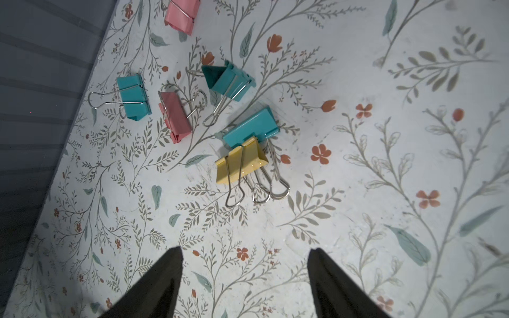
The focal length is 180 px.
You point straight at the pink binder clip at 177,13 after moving 75 millimetres to the left and 129 millimetres up.
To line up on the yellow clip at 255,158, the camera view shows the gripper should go up.
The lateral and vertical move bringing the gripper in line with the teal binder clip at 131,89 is 148 millimetres to the left and 56 millimetres up.
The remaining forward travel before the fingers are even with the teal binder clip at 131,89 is 173 millimetres.
